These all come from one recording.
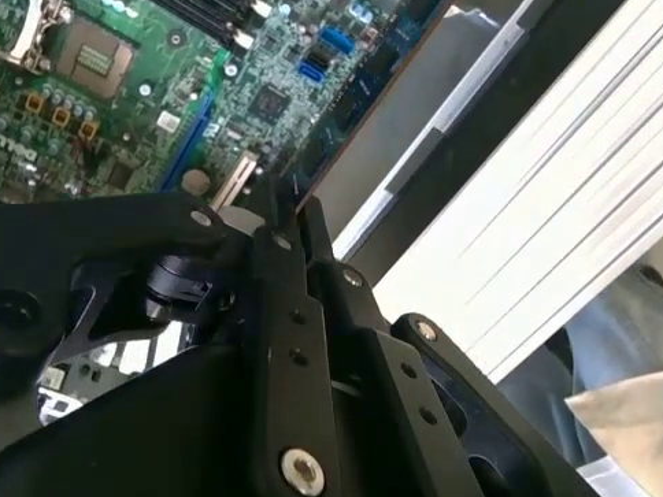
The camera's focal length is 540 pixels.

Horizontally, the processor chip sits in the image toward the left.
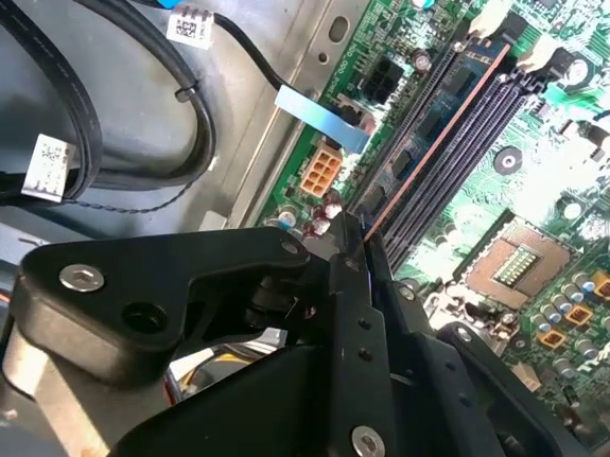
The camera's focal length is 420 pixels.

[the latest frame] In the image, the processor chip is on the right.
